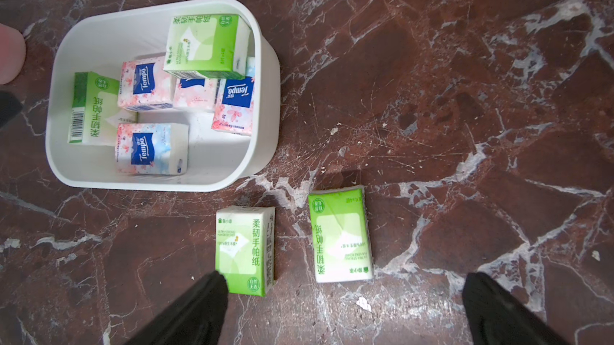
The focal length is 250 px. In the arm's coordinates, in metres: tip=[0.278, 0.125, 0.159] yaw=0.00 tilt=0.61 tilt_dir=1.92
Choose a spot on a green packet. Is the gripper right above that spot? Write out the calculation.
Green packet: at (339, 222)
Going straight down, the gripper lands at: (383, 212)
Gap right in the image ≈ -0.035 m
Gap up in the image ≈ -0.005 m
Image right, in the arm's axes = (cos(yaw), sin(yaw)) = (cos(0.00), sin(0.00)) = (1.000, 0.000)
Image up, in the arm's axes = (-sin(yaw), cos(yaw)) = (0.000, 1.000)
Move = gap right · image right + gap up · image up = -0.035 · (1.000, 0.000) + (-0.005) · (0.000, 1.000) = (-0.035, -0.005) m
New position = tip + move = (0.278, 0.125) + (-0.035, -0.005) = (0.243, 0.120) m
Distance to move = √((-0.035)² + (-0.005)²) = 0.035 m
Lined up (within 0.02 m)? 0.035 ≥ 0.02, so no
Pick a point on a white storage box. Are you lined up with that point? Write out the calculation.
White storage box: at (111, 39)
Going straight down, the gripper lands at: (383, 212)
Gap right in the image ≈ -0.302 m
Gap up in the image ≈ 0.175 m
Image right, in the arm's axes = (cos(yaw), sin(yaw)) = (cos(0.00), sin(0.00)) = (1.000, 0.000)
Image up, in the arm's axes = (-sin(yaw), cos(yaw)) = (0.000, 1.000)
Move = gap right · image right + gap up · image up = -0.302 · (1.000, 0.000) + 0.175 · (0.000, 1.000) = (-0.302, 0.175) m
New position = tip + move = (0.278, 0.125) + (-0.302, 0.175) = (-0.024, 0.300) m
Distance to move = √((-0.302)² + 0.175²) = 0.349 m
Lined up (within 0.02 m)? 0.349 ≥ 0.02, so no
